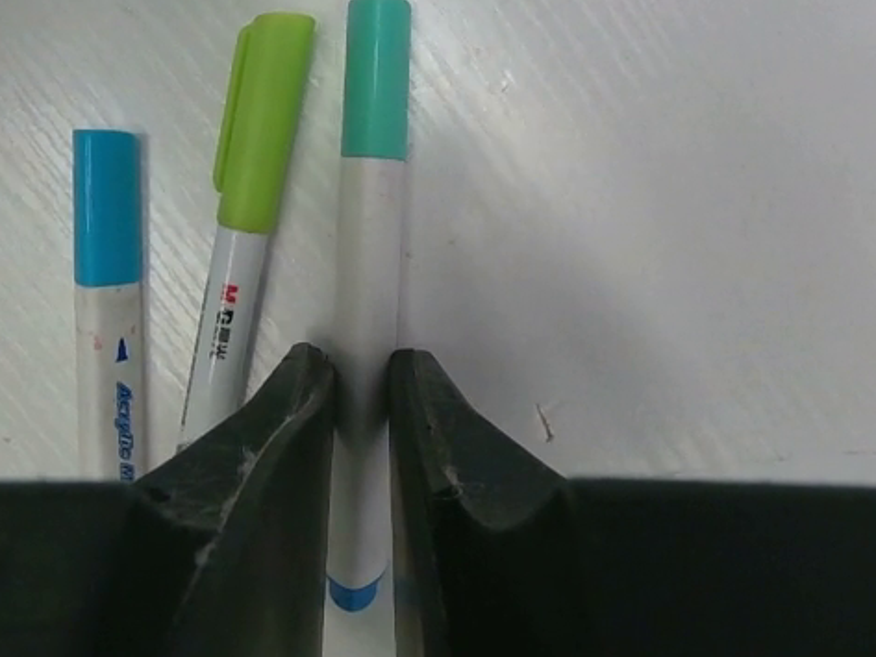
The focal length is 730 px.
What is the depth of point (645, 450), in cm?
15.3
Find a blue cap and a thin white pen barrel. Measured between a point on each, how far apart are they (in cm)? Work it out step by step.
Blue cap: at (106, 156), depth ≈ 13.9 cm
Thin white pen barrel: at (237, 254), depth ≈ 14.2 cm
Offset across the image ≈ 3.1 cm
Depth offset = 14.2 - 13.9 = 0.3 cm
Total distance = sqrt(offset across the image^2 + depth offset^2) = sqrt(3.1^2 + 0.3^2) = 3.1 cm
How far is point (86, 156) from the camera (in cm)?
13.8
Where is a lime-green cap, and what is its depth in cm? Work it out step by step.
Pixel: (271, 67)
Edges: (239, 228), (280, 13)
Size in pixels = sqrt((280 - 239)^2 + (228 - 13)^2) = 219 px
Actual size ≈ 4.1 cm
Distance = focal length * actual size / size in pixels = 730 * 4.1 / 219 = 13.7 cm
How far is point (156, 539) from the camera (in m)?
0.04
